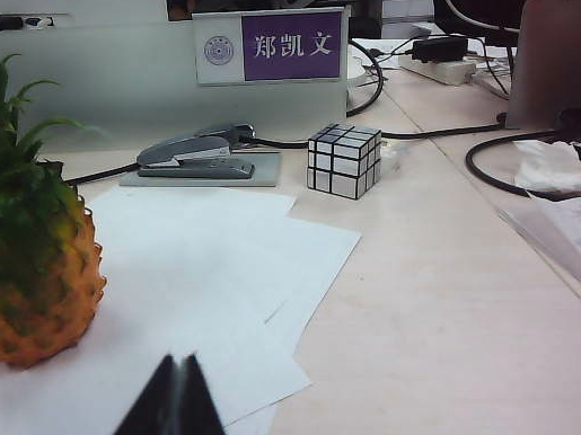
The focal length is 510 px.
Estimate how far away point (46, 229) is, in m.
0.307
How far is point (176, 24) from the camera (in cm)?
62.2
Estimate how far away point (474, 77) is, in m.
0.867
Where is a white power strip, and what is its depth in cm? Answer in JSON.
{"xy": [454, 73], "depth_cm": 85.4}
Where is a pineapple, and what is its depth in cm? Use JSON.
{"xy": [18, 251], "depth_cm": 29.8}
